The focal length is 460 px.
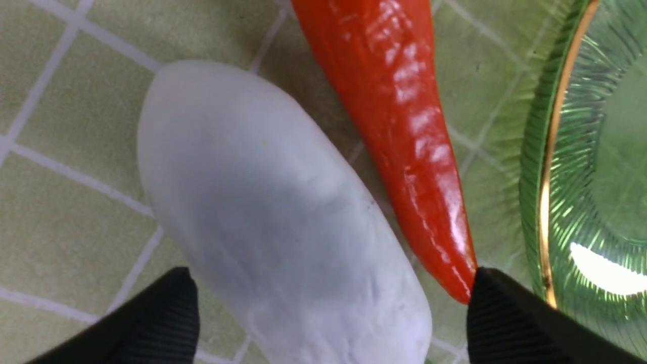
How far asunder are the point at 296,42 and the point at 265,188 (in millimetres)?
66

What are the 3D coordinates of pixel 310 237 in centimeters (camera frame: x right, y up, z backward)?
(-0.4, -1.3, -11.8)

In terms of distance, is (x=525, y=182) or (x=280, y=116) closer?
(x=280, y=116)

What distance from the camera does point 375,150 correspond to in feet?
0.508

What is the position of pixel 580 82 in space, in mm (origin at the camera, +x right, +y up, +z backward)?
(115, 48, -208)

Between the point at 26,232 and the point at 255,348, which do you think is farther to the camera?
the point at 255,348

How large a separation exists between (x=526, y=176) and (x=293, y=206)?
10.2 centimetres

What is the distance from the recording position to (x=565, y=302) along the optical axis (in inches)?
8.98

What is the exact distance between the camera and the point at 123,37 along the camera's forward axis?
0.137 meters

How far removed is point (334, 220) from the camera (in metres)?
0.121

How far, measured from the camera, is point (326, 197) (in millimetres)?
120

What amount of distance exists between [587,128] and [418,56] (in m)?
0.126

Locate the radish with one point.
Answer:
(262, 201)

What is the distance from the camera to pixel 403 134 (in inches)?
5.86

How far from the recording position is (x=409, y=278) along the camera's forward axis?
14.1 cm

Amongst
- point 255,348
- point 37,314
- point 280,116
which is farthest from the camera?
point 255,348

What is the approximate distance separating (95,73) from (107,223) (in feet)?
0.151

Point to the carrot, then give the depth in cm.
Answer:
[400, 116], 14.6 cm

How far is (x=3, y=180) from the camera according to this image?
13.1cm
